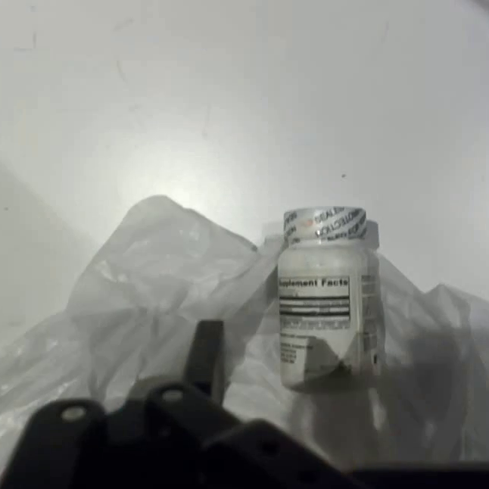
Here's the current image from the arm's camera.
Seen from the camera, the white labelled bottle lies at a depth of 0.238 m.
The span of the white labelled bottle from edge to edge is 0.047 m.
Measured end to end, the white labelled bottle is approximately 0.075 m.
